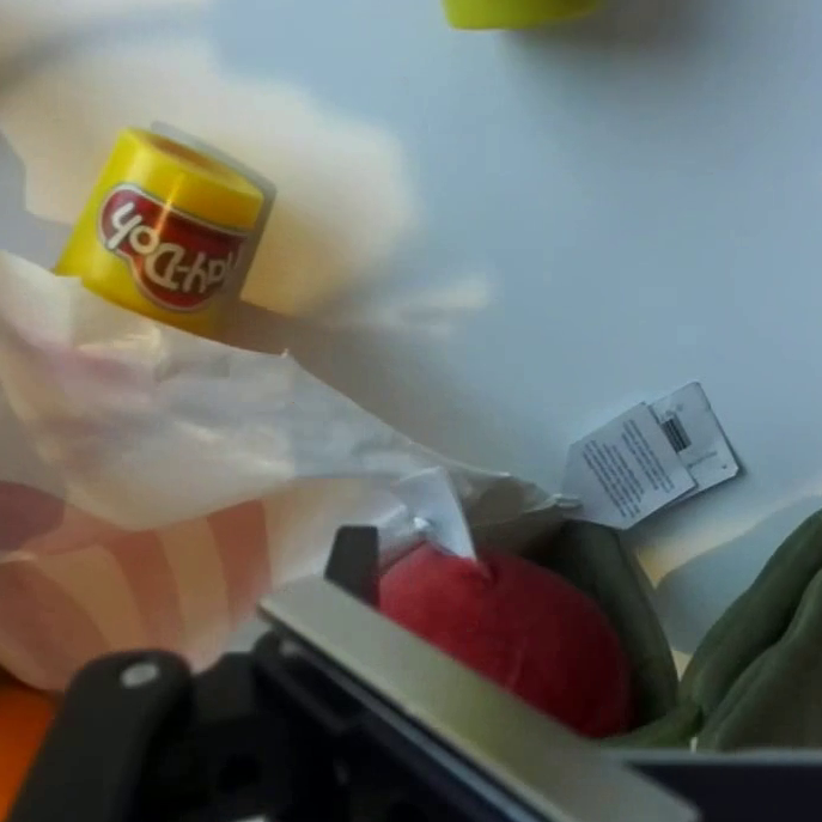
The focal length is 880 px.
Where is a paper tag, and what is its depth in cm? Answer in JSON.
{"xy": [625, 470], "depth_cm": 26.9}
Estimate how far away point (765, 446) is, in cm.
26.3
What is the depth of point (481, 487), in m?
0.247
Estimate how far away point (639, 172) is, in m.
0.234
